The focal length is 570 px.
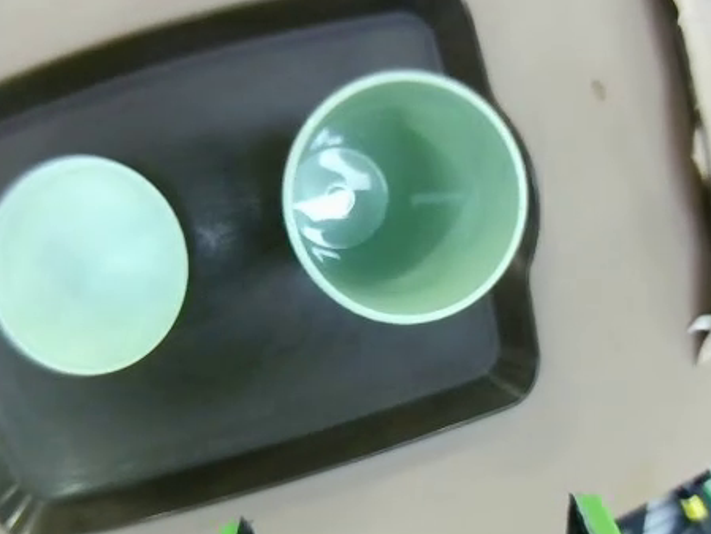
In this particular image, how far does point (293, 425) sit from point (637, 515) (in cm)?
50.0

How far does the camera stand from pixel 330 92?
34.3 centimetres

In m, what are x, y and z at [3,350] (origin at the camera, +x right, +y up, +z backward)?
(-0.228, -0.050, -0.322)

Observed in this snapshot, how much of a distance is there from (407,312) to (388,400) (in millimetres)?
188

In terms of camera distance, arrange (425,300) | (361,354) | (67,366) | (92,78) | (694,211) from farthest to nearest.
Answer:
(694,211)
(361,354)
(92,78)
(67,366)
(425,300)

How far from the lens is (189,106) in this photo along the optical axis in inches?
12.94

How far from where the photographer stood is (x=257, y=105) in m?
0.34

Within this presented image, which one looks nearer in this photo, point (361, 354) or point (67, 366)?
point (67, 366)

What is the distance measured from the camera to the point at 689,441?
0.44 metres

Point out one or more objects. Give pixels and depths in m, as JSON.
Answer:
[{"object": "bowl", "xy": [83, 263], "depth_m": 0.321}]

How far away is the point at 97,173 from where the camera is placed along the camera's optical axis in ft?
0.93

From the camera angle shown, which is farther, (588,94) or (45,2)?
(588,94)

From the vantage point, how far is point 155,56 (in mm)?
315

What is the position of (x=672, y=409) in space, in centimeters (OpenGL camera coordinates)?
(27.4, -11.9, -43.4)

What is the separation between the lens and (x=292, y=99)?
339mm

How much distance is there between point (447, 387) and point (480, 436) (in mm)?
51

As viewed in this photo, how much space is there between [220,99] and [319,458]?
0.762 feet

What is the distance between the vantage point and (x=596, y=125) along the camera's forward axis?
1.264 feet
